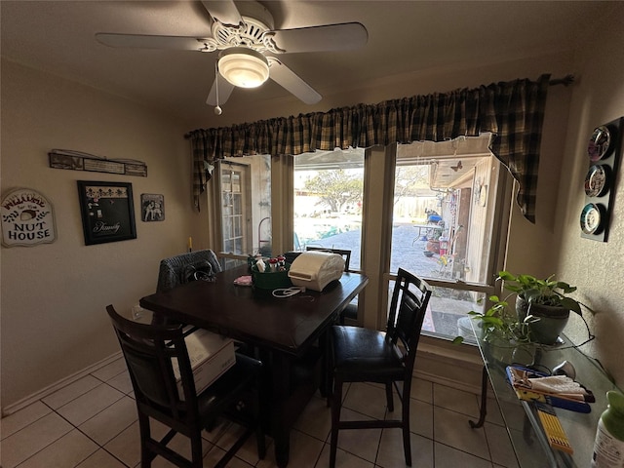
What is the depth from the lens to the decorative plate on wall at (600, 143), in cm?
120.8
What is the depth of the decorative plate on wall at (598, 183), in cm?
121.4
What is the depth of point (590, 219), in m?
1.24
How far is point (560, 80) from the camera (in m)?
1.51
